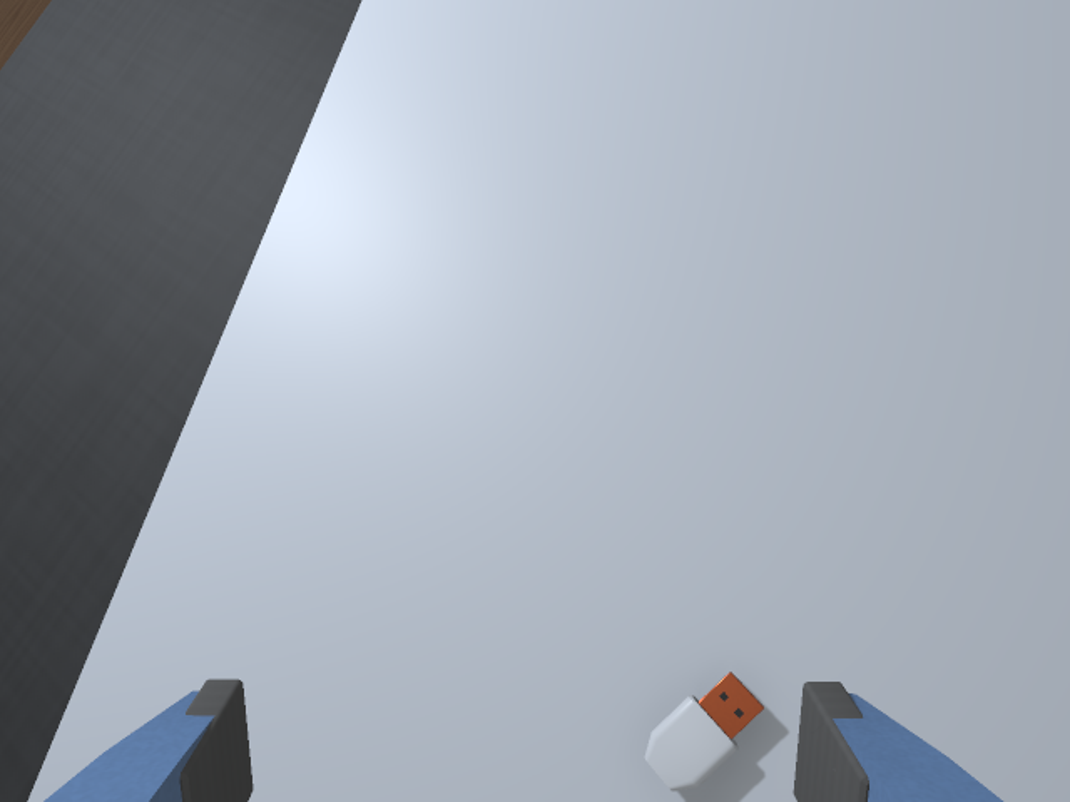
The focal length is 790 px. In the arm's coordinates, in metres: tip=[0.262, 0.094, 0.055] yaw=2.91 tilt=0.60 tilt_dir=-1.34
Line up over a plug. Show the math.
Plug: at (701, 734)
Spot straight below the gripper: (653, 685)
Offset right in the image ≈ 0.013 m
Offset up in the image ≈ -0.011 m
Image right, in the arm's axes = (cos(yaw), sin(yaw)) = (cos(2.91), sin(2.91)) = (-0.973, 0.230)
Image up, in the arm's axes = (-sin(yaw), cos(yaw)) = (-0.230, -0.973)
Move = offset right * image right + offset up * image up = 0.013 * (-0.973, 0.230) + (-0.011) * (-0.230, -0.973) = (-0.010, 0.014) m
Target = tip + move = (0.262, 0.094) + (-0.010, 0.014) = (0.252, 0.108) m
Length of the move = sqrt((-0.010)^2 + 0.014^2) = 0.017 m
Already lined up (within 0.02 m)? 0.017 < 0.02, so yes
